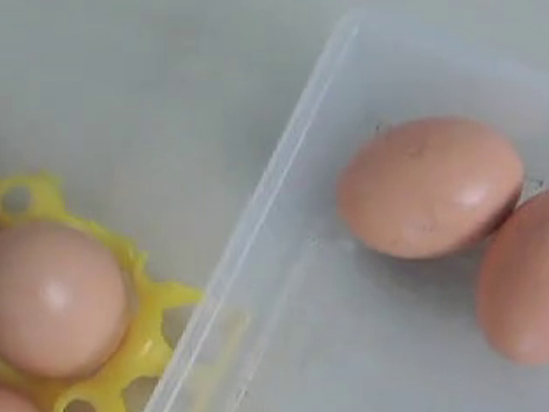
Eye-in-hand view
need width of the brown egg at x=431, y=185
Roughly 2.2 inches
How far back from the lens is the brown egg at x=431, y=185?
Roughly 10.0 inches
